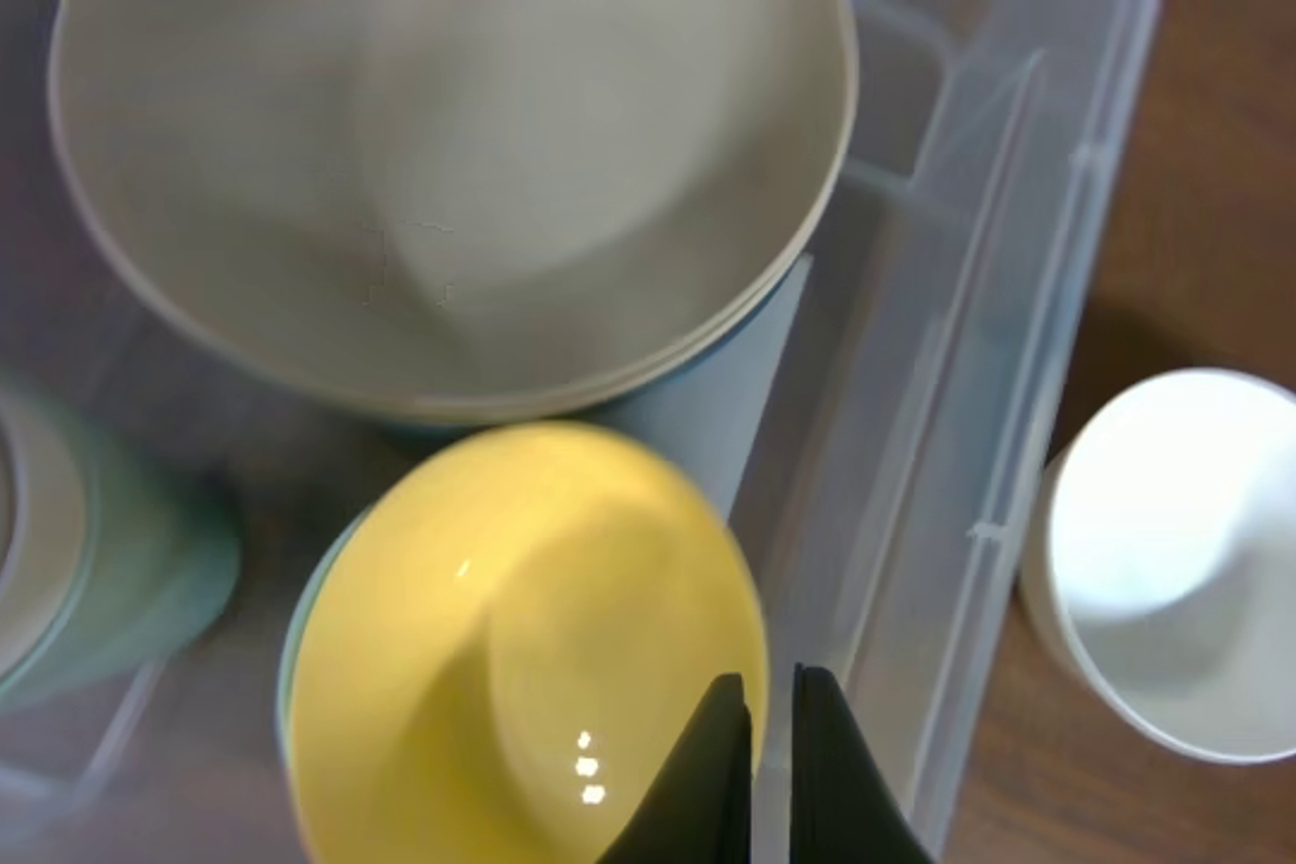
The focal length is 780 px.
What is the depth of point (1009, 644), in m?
0.273
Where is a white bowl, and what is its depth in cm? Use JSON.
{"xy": [459, 202], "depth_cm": 24.6}
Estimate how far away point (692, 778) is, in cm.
6.8
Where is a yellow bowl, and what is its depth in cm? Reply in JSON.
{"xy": [534, 620], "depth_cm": 22.7}
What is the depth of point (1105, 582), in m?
0.280
